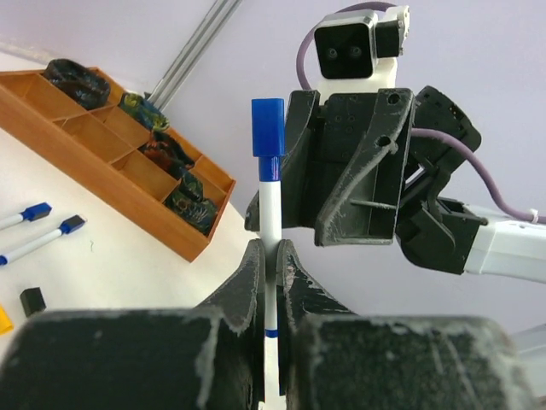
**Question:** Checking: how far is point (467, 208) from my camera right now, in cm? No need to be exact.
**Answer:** 32 cm.

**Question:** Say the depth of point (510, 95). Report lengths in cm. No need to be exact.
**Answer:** 59 cm.

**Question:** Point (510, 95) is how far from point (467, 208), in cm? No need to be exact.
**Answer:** 41 cm.

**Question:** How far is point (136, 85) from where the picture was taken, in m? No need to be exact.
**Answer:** 0.80 m.

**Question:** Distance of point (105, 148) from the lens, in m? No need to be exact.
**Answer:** 0.51 m.

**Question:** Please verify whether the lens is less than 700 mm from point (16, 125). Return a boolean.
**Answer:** True

